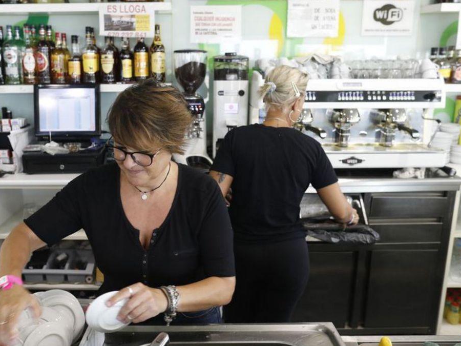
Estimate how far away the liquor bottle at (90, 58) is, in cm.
295.5
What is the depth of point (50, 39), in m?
3.04
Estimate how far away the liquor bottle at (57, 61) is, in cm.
300.8
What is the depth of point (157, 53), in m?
2.96
